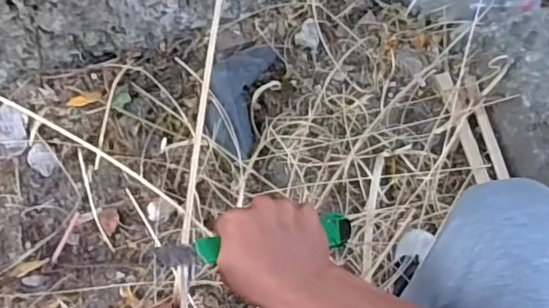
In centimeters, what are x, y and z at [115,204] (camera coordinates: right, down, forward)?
(-24.6, 8.2, 92.5)

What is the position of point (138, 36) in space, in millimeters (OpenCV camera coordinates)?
(-213, -190, 944)

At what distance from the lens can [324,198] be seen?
2.897ft

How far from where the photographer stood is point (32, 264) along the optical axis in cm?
88.6

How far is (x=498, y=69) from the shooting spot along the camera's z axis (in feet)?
2.90

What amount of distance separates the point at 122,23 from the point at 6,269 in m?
0.41

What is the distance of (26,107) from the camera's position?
91.3 centimetres

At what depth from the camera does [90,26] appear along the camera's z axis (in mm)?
898

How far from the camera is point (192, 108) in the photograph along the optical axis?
37.65 inches

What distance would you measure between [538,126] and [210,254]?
639mm

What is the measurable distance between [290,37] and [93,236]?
45.6 centimetres

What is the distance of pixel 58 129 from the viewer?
908 mm

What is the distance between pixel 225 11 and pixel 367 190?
38.7 cm

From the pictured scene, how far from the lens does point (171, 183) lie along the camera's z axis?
0.92 m

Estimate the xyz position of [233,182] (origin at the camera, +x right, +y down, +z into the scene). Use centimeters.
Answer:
(-6.1, 4.6, 91.5)

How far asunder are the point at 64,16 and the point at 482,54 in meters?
0.66

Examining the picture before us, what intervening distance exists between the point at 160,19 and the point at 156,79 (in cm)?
9.5

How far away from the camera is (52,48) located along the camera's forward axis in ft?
3.00
